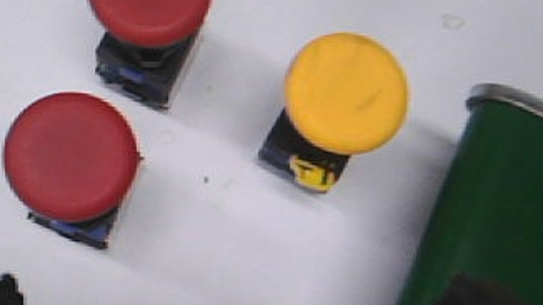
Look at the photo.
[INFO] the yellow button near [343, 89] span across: 0.038 m
